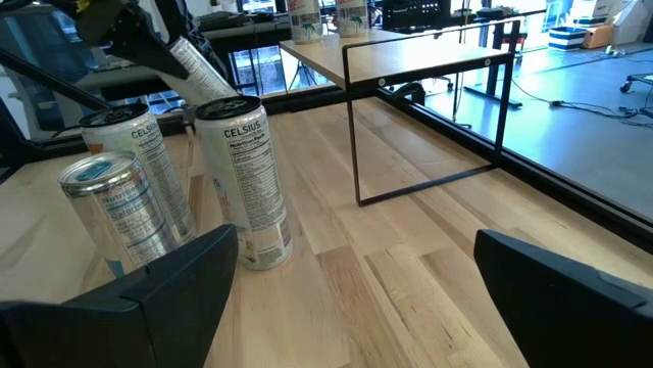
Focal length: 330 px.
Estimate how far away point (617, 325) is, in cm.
6.3
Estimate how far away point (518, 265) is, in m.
0.09
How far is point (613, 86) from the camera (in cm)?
314.3
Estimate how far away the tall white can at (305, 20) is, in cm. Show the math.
Physical size ≈ 5.1 cm
Endpoints: (291, 22), (319, 19)
Size in pixels = √((319 - 291)² + (22 - 19)²) = 28 px
Distance = focal length × physical size / size in pixels = 330 × 5.1 / 28 = 60.1 cm
